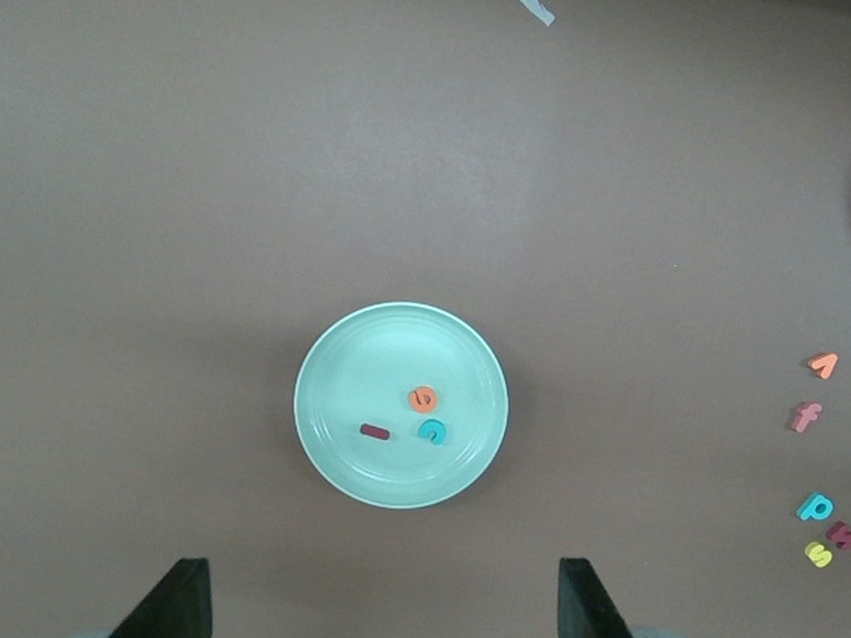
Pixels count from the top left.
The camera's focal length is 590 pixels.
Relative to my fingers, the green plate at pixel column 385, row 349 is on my left.
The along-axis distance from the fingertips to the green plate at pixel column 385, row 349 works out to 40 centimetres.
